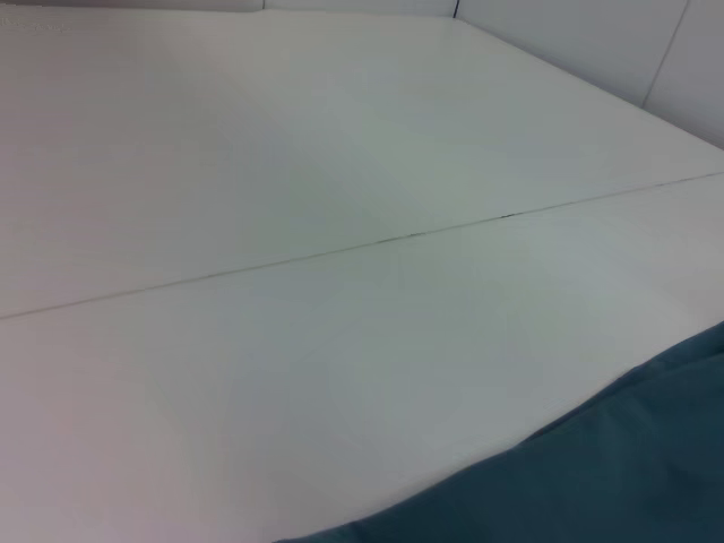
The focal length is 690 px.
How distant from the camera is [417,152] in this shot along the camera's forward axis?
0.707 meters

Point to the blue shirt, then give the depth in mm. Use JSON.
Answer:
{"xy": [612, 475], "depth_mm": 374}

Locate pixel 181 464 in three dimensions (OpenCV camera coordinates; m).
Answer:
(-0.081, 0.089, 0.326)

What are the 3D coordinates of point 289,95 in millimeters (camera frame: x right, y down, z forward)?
(-72, -200, 766)

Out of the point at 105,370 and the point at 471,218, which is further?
the point at 471,218

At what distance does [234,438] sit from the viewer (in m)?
0.344

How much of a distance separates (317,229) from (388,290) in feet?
0.286

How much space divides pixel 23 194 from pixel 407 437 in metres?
0.324

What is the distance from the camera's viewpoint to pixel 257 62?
835 millimetres

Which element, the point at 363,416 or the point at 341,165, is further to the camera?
the point at 341,165

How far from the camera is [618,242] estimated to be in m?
0.622

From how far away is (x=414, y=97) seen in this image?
0.847 metres

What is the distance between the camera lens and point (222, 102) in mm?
708

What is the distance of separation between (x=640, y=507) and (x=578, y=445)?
0.044 meters

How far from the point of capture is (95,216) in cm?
48.7

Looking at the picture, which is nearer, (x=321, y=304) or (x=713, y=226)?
(x=321, y=304)

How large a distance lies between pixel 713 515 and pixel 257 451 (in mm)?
239

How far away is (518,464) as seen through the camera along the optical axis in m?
0.364
